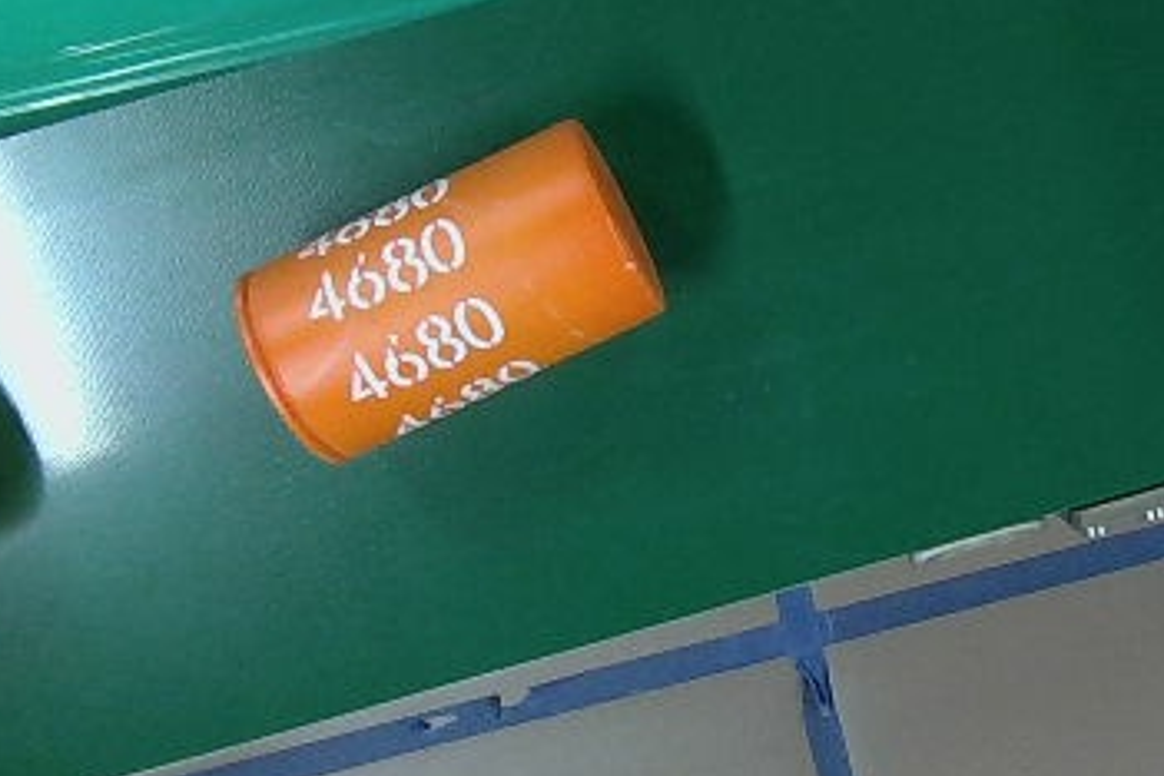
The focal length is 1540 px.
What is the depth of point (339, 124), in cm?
35.0
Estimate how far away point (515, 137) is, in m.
0.351
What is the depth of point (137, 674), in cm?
35.9
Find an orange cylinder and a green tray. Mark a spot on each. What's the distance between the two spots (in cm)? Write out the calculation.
Orange cylinder: at (499, 270), depth ≈ 32.2 cm
Green tray: at (953, 137), depth ≈ 35.2 cm
Difference across the image ≈ 10.3 cm
Depth difference = 35.2 - 32.2 = 3.0 cm
Total distance = sqrt(difference across the image^2 + depth difference^2) = sqrt(10.3^2 + 3.0^2) = 10.7 cm
